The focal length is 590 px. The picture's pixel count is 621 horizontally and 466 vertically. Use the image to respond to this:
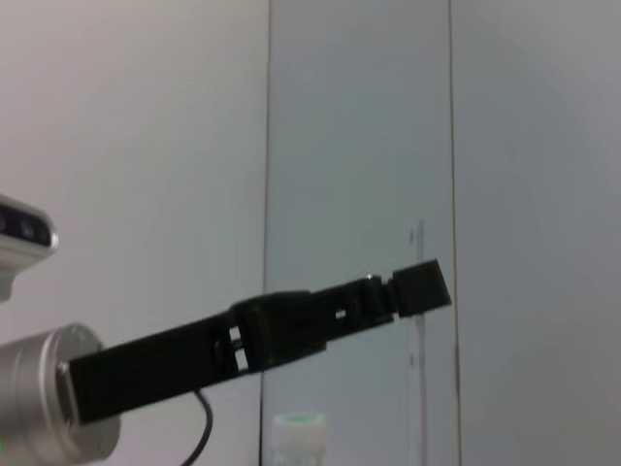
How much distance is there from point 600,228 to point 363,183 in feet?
0.996

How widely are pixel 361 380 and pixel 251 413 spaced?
251 mm

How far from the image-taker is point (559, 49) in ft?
1.661

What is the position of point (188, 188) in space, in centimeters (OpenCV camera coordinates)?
(-18.5, -6.6, 84.7)

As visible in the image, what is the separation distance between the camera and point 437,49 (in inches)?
24.44

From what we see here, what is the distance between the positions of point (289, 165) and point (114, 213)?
252mm

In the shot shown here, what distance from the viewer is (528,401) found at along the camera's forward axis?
20.21 inches

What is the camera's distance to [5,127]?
726 mm

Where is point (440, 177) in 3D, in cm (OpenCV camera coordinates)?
(12.8, -6.0, 61.2)

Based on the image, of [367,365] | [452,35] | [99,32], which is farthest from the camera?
[99,32]

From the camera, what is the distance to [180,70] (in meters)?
0.850

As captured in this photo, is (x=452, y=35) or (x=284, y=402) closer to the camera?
(x=452, y=35)

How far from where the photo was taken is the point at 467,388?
56.9 cm

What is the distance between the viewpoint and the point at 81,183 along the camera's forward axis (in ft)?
2.522

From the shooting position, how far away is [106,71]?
0.794 metres

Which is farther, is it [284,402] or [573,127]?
[284,402]

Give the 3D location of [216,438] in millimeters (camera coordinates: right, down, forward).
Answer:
(-144, 293, 849)

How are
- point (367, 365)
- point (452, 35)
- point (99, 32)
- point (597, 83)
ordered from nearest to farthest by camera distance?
point (597, 83) → point (452, 35) → point (367, 365) → point (99, 32)

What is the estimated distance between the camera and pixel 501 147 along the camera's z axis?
1.808 feet

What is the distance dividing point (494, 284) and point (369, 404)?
0.230 meters

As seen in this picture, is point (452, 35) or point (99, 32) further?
point (99, 32)

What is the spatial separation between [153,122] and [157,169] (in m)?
0.065

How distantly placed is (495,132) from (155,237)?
48.1 centimetres
